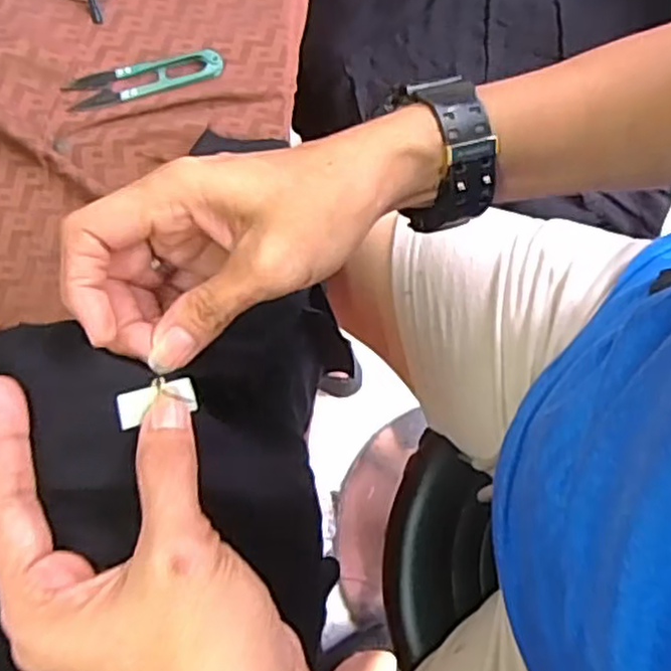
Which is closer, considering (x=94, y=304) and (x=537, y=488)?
(x=94, y=304)

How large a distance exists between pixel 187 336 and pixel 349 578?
78.8cm

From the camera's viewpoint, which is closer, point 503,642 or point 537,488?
point 537,488

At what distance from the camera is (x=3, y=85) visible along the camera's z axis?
0.441 m

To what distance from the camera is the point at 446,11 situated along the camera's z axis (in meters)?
0.578

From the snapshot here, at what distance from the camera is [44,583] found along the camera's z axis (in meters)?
0.241

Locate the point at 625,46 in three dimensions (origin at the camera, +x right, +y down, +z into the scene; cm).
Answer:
(13.9, -13.9, 32.4)

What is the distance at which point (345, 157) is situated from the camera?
279 mm

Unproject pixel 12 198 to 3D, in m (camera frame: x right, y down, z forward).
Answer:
(-0.199, -0.085, 0.435)

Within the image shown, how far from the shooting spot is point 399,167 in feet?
0.927

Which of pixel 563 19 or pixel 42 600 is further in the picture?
pixel 563 19

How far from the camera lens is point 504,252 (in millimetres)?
517

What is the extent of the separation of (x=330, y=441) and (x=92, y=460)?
0.783 meters

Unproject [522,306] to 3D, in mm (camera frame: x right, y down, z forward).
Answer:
(134, -22, 506)

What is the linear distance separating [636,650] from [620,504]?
0.206 feet

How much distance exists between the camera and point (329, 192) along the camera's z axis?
0.272 meters

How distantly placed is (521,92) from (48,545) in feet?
0.862

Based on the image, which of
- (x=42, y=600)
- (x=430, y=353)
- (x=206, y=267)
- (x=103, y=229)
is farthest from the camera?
(x=430, y=353)

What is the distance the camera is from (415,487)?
586 millimetres

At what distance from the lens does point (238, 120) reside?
0.451 m

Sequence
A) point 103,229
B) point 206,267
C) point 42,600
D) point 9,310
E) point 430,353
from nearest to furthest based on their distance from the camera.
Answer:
point 42,600, point 103,229, point 206,267, point 9,310, point 430,353

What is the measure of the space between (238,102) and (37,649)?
33.4 cm

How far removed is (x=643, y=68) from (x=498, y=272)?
218 mm
